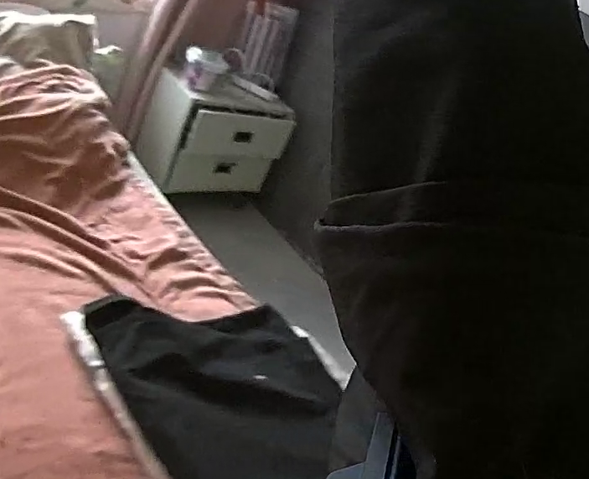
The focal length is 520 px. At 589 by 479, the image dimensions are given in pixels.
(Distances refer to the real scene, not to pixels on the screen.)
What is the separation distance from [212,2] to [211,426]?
153.2 centimetres

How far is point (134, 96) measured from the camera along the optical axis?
66.55 inches

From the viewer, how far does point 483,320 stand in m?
0.082

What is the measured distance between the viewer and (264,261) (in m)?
1.690

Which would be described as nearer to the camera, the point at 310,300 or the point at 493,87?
the point at 493,87

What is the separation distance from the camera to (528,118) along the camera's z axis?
8.3 centimetres

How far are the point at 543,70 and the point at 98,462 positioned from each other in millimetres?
522

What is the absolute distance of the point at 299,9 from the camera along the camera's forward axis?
5.856 ft

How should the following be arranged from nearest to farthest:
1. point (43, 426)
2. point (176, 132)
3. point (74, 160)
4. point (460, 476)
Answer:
point (460, 476) < point (43, 426) < point (74, 160) < point (176, 132)

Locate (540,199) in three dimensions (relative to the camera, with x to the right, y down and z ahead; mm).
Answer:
(42, -8, 81)

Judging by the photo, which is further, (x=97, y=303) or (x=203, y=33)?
(x=203, y=33)

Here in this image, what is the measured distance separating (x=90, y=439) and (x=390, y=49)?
516mm

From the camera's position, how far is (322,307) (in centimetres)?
159.4

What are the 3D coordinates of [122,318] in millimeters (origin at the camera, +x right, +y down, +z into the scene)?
(-183, 76, 511)

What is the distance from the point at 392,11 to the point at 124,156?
96.6 centimetres

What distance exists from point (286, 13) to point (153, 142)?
0.642 meters

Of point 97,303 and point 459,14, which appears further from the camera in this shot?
point 97,303

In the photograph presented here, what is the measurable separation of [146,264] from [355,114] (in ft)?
2.298

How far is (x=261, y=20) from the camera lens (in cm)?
168.7

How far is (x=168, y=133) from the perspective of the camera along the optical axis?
5.192 ft

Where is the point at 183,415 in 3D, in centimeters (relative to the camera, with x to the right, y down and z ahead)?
(-10.6, 15.3, 43.7)

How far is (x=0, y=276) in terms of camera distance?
2.050 ft

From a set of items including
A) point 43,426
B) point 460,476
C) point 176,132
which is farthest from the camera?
point 176,132
